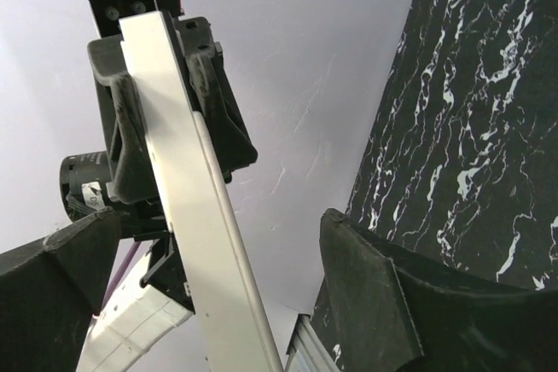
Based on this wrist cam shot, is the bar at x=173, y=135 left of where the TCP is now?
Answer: Yes
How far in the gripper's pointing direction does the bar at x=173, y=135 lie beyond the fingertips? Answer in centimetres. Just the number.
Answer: 1.5
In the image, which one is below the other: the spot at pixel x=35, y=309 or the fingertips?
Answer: The spot at pixel x=35, y=309
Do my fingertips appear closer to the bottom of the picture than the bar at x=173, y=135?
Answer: Yes
